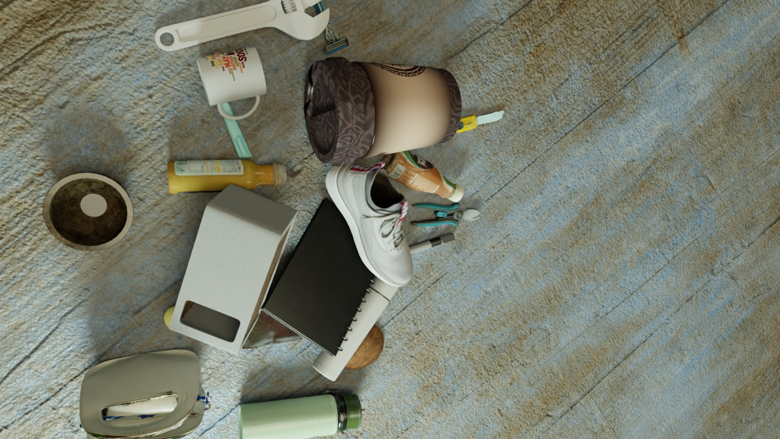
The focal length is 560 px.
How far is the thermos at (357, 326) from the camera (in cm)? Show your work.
Edges: (387, 284), (321, 375)
Actual span across the view ≈ 21.2 cm
Span in pixels = √((387 - 321)² + (375 - 284)²) = 112 px
Distance from the camera = focal length · actual span / span in pixels = 560 · 21.2 / 112 = 106.0 cm
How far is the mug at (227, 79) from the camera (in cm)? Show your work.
Edges: (226, 51), (242, 119)
Actual span across the view ≈ 10.9 cm
Span in pixels = √((242 - 226)² + (119 - 51)²) = 70 px
Distance from the camera = focal length · actual span / span in pixels = 560 · 10.9 / 70 = 87.2 cm
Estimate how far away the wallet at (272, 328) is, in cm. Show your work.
Edges: (246, 339), (301, 338)
Actual span across the view ≈ 9.9 cm
Span in pixels = √((301 - 246)² + (339 - 338)²) = 55 px
Distance from the camera = focal length · actual span / span in pixels = 560 · 9.9 / 55 = 100.8 cm
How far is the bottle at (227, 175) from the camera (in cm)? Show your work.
Edges: (167, 177), (287, 173)
Actual span across the view ≈ 19.8 cm
Span in pixels = √((287 - 167)² + (177 - 173)²) = 120 px
Distance from the camera = focal length · actual span / span in pixels = 560 · 19.8 / 120 = 92.4 cm
